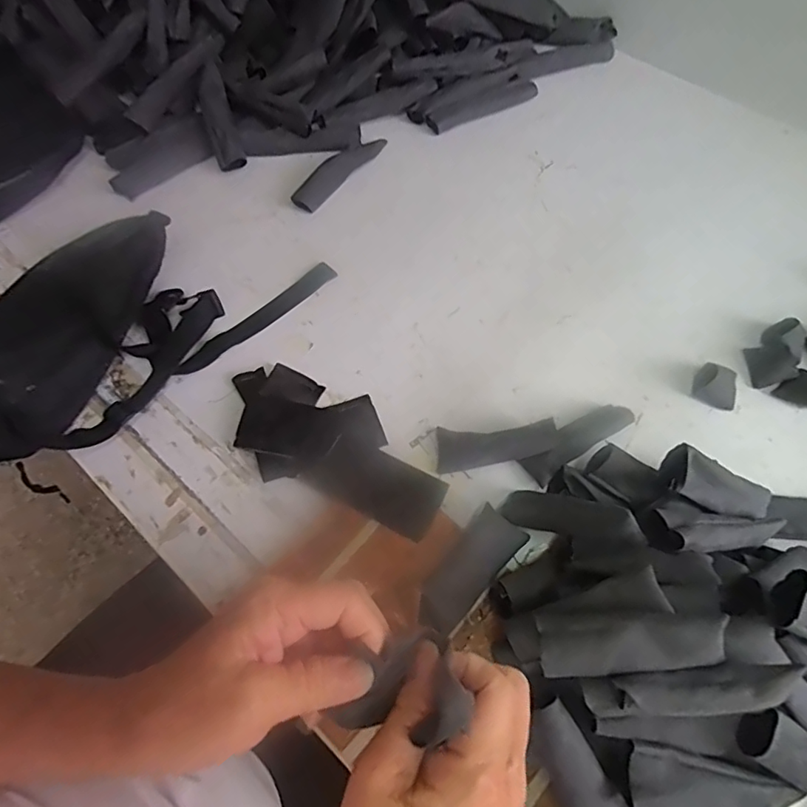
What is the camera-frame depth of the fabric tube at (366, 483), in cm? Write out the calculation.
Edge pixels: (310, 464), (430, 525)
Actual size across the line of sight ≈ 11.9 cm
Size in pixels = √((430 − 310)² + (525 − 464)²) = 135 px
Focal length ≈ 520 px
Depth = focal length × actual size ÷ size in pixels = 520 × 11.9 ÷ 135 = 45.8 cm
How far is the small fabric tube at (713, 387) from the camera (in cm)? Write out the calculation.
Edge pixels: (713, 363), (713, 408)
Actual size across the line of sight ≈ 4.2 cm
Size in pixels = 408 − 363 = 45 px
Depth = focal length × actual size ÷ size in pixels = 520 × 4.2 ÷ 45 = 48.5 cm
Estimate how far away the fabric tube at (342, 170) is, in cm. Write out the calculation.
Edge pixels: (301, 210), (381, 139)
Actual size across the line of sight ≈ 12.9 cm
Size in pixels = √((381 − 301)² + (210 − 139)²) = 107 px
Depth = focal length × actual size ÷ size in pixels = 520 × 12.9 ÷ 107 = 62.7 cm
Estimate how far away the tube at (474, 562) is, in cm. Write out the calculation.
Edge pixels: (507, 521), (421, 625)
Actual size across the line of sight ≈ 10.8 cm
Size in pixels = √((507 − 421)² + (625 − 521)²) = 135 px
Depth = focal length × actual size ÷ size in pixels = 520 × 10.8 ÷ 135 = 41.6 cm
